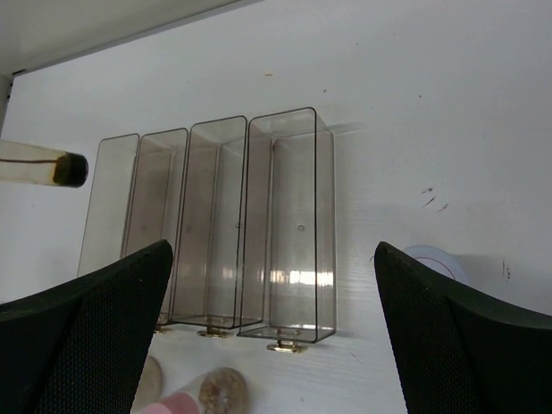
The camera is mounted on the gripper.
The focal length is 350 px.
### distance from camera to the surface at (77, 212) in centimetres? Use a full sentence.
The distance between the lens and the surface at (77, 212) is 57.1 cm.

### What's the depth to the surface at (201, 120) in centimetres? Use a full sentence.
Looking through the camera, the surface at (201, 120) is about 49.4 cm away.

### Say whether the surface at (421, 277) sits closer to the lens than the surface at (298, 275) does. Write 1 for yes and 0 for no.
1

### What's the spatial distance between the surface at (421, 277) and the surface at (201, 120) in centimetres? Use a full sentence.
The actual distance between the surface at (421, 277) and the surface at (201, 120) is close to 44.3 cm.

### Looking at this photo, would you say the surface at (74, 318) is nearer to the camera than the surface at (325, 331)? Write 1 for yes and 0 for no.
1

### Give the depth of the surface at (264, 359) relative to the camera. (Unit: centimetres) Use a full sentence.
The surface at (264, 359) has a depth from the camera of 38.4 cm.

### distance from the surface at (264, 359) to the surface at (325, 331) in centimetres? Use a full sentence.
Measured in 3D, the distance from the surface at (264, 359) to the surface at (325, 331) is 7.8 cm.

